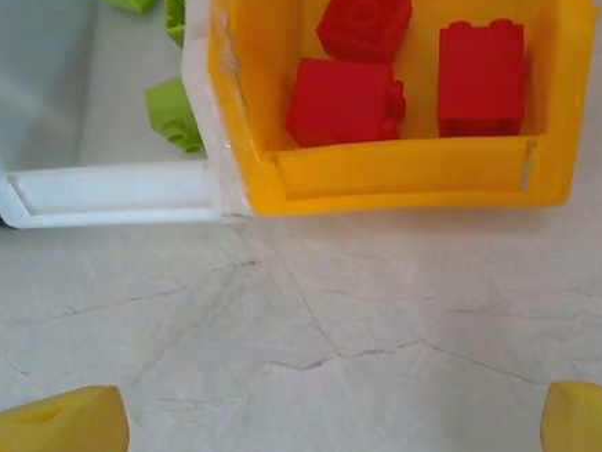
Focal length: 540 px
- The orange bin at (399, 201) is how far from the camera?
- about 8.0 in
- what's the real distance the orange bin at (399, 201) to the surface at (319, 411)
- about 3.8 in
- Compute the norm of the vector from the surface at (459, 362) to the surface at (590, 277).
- about 2.4 in
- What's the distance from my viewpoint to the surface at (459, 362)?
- about 8.6 in
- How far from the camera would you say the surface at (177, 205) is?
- about 9.0 in
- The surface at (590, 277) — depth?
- about 8.2 in
